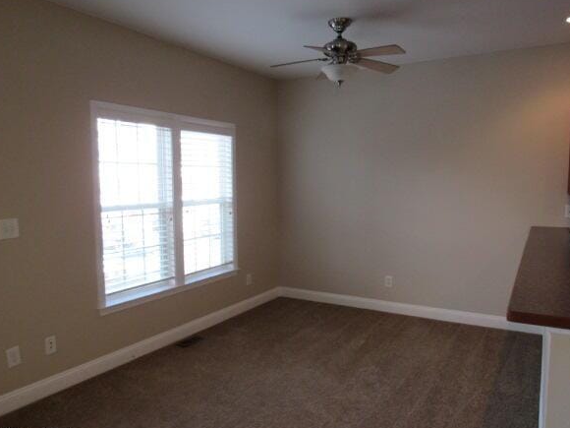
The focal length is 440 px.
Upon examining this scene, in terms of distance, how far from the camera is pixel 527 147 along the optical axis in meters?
3.90

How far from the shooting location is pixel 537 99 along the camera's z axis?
3847mm

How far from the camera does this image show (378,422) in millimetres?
2571

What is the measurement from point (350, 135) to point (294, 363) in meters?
2.49

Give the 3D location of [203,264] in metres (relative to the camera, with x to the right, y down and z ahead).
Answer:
(-0.78, 0.48, 4.22)

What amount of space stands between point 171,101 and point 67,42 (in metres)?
0.93

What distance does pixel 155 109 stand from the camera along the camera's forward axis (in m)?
3.56

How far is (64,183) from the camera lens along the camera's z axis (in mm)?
2963

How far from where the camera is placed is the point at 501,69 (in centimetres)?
396

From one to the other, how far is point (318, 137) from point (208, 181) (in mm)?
1428

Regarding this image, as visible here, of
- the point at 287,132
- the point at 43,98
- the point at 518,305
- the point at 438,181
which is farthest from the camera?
the point at 287,132

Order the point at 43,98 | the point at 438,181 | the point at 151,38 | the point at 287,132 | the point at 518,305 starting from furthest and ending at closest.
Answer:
1. the point at 287,132
2. the point at 438,181
3. the point at 151,38
4. the point at 43,98
5. the point at 518,305

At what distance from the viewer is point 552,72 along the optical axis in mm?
3769

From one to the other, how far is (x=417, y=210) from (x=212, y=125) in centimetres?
219

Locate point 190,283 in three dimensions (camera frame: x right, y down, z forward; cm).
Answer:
(-86, 64, 399)

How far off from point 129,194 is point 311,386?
1.97 meters

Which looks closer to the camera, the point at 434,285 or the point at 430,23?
the point at 430,23

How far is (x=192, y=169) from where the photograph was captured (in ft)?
13.1

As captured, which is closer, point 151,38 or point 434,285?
point 151,38

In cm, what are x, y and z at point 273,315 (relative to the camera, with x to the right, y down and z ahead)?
(-12, 106, 458)

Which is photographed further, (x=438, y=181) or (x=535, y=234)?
(x=438, y=181)

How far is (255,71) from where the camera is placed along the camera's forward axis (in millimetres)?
4695

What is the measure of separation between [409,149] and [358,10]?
1.79 metres
